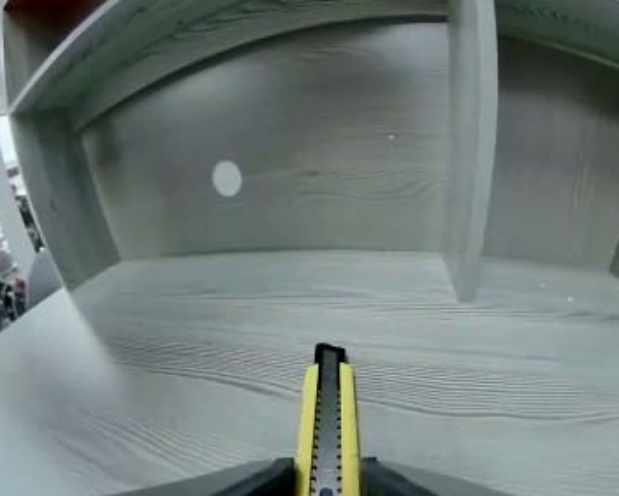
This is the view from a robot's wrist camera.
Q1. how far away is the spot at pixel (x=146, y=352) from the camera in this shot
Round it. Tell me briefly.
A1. About 19 centimetres.

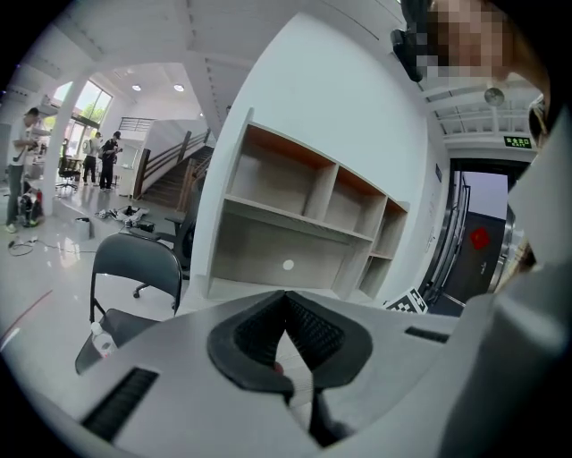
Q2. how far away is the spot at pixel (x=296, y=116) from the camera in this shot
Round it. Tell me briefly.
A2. About 45 centimetres.

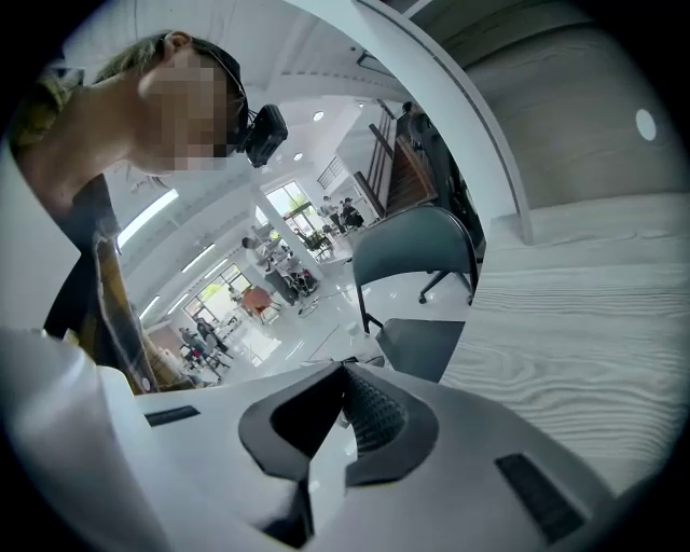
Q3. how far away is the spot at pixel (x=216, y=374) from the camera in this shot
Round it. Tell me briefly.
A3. About 256 centimetres.

